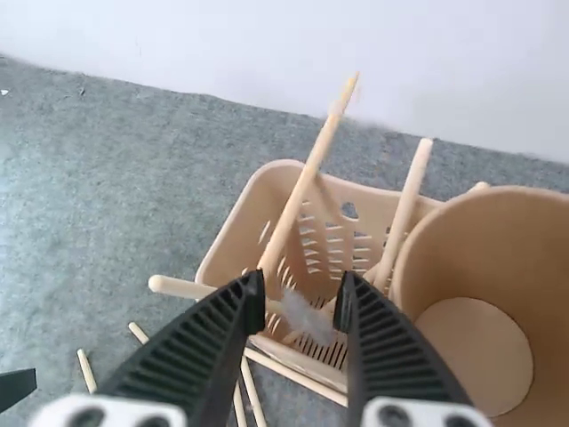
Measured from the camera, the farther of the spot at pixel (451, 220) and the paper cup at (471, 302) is the paper cup at (471, 302).
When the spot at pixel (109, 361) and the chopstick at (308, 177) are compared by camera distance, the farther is the spot at pixel (109, 361).
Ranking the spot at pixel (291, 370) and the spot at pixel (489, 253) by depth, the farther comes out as the spot at pixel (291, 370).
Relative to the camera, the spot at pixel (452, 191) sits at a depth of 33 cm.
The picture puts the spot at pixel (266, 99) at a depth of 39 cm.
